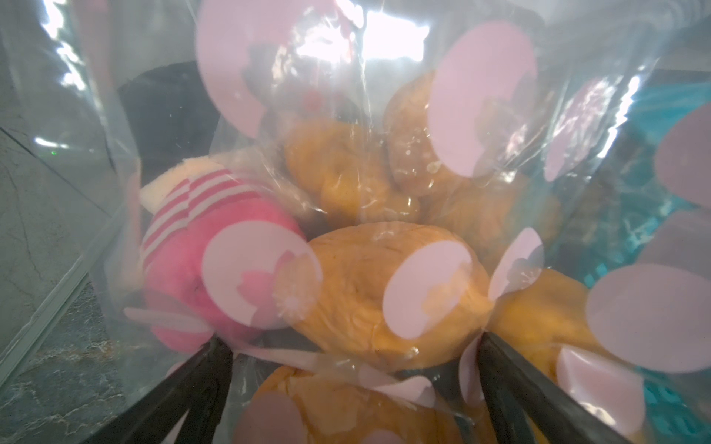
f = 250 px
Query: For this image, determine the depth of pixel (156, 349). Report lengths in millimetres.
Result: About 150mm.
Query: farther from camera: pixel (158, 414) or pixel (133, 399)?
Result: Pixel (133, 399).
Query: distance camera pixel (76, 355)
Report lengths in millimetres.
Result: About 148mm.
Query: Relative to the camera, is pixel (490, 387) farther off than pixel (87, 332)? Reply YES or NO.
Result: NO.
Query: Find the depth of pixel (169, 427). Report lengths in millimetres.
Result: About 66mm.
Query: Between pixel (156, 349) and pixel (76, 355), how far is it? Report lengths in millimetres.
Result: About 47mm.
